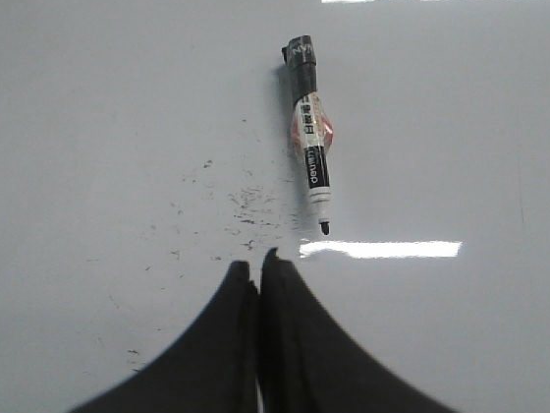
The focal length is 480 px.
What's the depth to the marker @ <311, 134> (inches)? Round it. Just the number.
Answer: 13
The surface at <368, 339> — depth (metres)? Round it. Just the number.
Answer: 0.33
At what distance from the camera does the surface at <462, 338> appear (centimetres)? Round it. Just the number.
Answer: 33
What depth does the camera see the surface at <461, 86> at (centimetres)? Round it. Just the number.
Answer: 36
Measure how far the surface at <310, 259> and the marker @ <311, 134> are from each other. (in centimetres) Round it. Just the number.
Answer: 9
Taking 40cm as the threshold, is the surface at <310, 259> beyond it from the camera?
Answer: Nope
